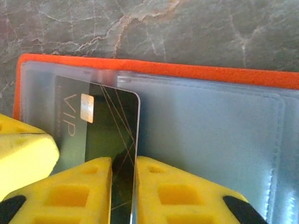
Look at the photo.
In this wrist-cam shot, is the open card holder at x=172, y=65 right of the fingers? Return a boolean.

True

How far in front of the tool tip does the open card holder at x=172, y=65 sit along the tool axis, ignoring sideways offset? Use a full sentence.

The remaining forward travel before the fingers are even with the open card holder at x=172, y=65 is 0.018 metres.

